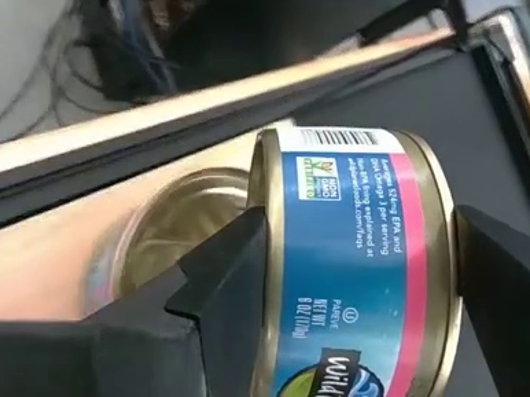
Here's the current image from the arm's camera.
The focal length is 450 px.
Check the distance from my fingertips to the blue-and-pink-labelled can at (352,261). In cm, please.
1.7cm
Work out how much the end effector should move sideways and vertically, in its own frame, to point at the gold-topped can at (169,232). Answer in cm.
left 6.1cm, down 2.4cm
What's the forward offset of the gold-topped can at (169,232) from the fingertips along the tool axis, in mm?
40mm
